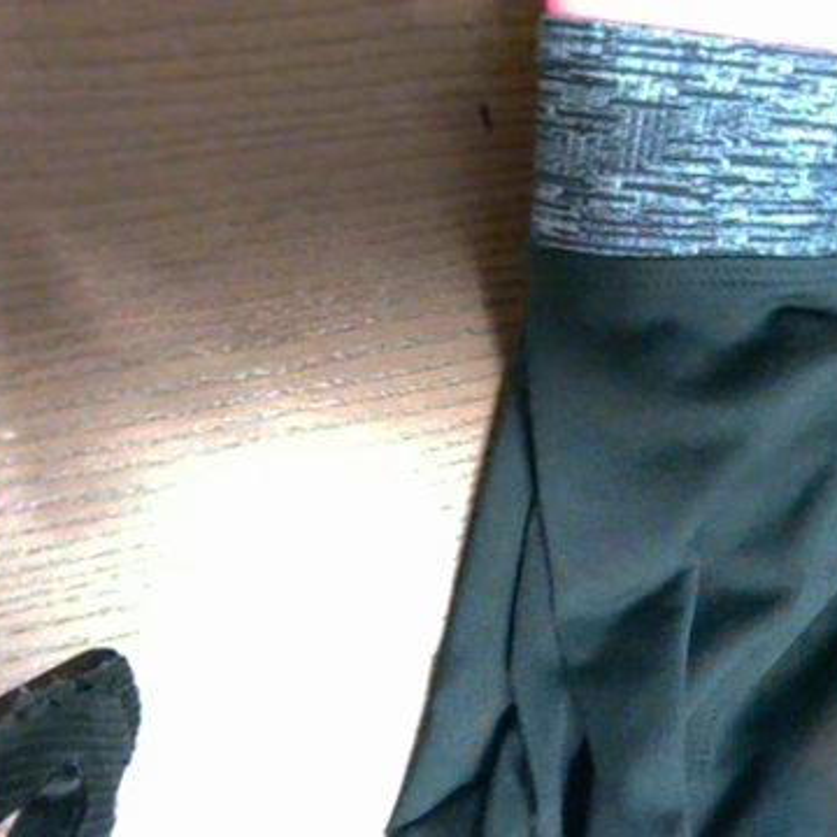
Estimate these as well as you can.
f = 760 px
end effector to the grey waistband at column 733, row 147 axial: 3.7 in.
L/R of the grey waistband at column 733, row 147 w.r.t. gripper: Right.
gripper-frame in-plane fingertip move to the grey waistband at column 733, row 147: 1.9 in to the right and 2.1 in up.
